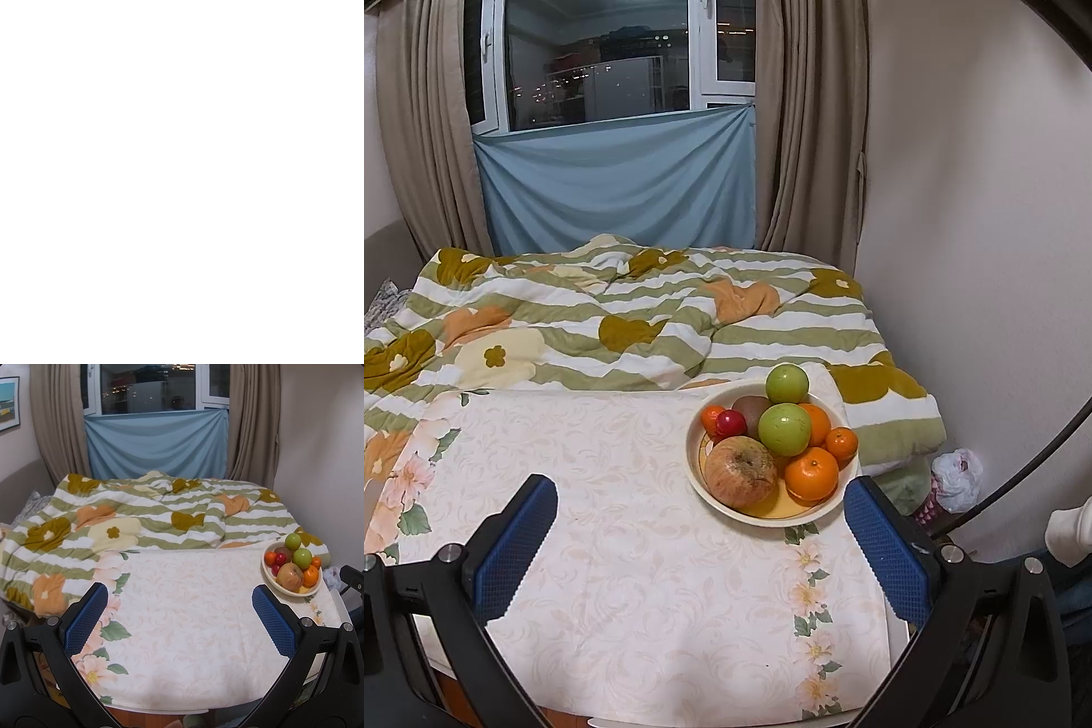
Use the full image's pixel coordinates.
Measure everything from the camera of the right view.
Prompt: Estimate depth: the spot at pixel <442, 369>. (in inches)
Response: 28.4

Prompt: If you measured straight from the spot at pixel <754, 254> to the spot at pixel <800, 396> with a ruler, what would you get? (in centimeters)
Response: 102.7

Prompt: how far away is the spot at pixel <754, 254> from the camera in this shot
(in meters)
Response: 1.311

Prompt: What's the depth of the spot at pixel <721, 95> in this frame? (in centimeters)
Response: 114.1

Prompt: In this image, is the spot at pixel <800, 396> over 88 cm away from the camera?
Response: no

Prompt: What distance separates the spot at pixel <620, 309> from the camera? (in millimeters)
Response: 991

